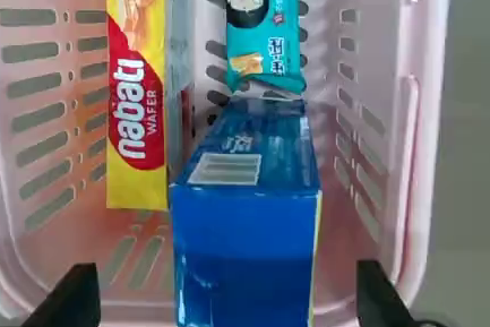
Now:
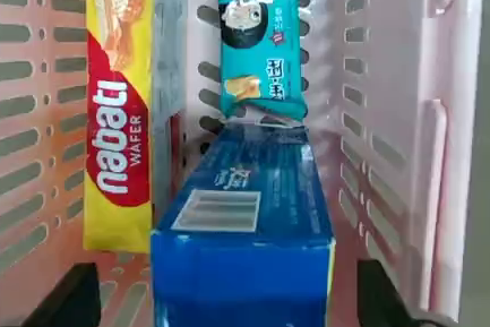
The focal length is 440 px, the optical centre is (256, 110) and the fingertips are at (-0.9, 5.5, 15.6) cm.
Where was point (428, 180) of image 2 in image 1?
[403, 145]
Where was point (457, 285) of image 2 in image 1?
[425, 244]
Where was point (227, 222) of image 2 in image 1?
[233, 178]
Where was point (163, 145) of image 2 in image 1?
[175, 116]
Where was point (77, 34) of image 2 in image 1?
[96, 16]
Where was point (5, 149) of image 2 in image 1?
[38, 120]
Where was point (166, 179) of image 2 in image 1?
[179, 146]
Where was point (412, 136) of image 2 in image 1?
[391, 107]
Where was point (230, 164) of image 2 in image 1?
[235, 132]
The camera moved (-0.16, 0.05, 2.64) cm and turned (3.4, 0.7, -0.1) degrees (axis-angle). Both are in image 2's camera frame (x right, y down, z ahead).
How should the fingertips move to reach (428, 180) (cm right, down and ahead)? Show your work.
Match in image 1: (403, 145)
Lens distortion: small
Corrected for the turn = (403, 145) rotated by (-3.4, -0.7, 0.1) degrees = (398, 171)
Parallax in x = 398 - 428 = -30 px
Pixels from centre = 398 - 256 = 142 px
Depth = (focal length × move right - pixels from centre × move ahead) / parallax = (440 × (-0.16) - 142 × 2.64) / (-30) = (-70.4 - 374.88) / (-30) = -445.28 / (-30) = 14.8 cm
Right of the camera = (x - centre x) × depth / focal length = (428 - 256) × 14.8 / 440 = 5.8 cm
Down from the camera = (y - centre y) × depth / focal length = (180 - 110) × 14.8 / 440 = 2.4 cm
Offset = (right, down, depth) - fingertips = (5.8, 2.4, 14.8) - (-0.9, 5.5, 15.6) = (6.7, -3.1, -0.8) cm
Is that point where the fingertips would close? no
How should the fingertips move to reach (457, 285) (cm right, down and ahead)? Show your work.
Match in image 1: (425, 244)
Lens distortion: small
Corrected for the turn = (425, 244) rotated by (-3.4, -0.7, 0.1) degrees = (422, 273)
Parallax in x = 422 - 457 = -35 px
Pixels from centre = 422 - 256 = 166 px
Depth = (focal length × move right - pixels from centre × move ahead) / parallax = (440 × (-0.16) - 166 × 2.64) / (-35) = (-70.4 - 438.24) / (-35) = -508.64 / (-35) = 14.5 cm
Right of the camera = (x - centre x) × depth / focal length = (457 - 256) × 14.5 / 440 = 6.6 cm
Down from the camera = (y - centre y) × depth / focal length = (285 - 110) × 14.5 / 440 = 5.8 cm
Offset = (right, down, depth) - fingertips = (6.6, 5.8, 14.5) - (-0.9, 5.5, 15.6) = (7.5, 0.3, -1.1) cm
Is that point where the fingertips would close? no
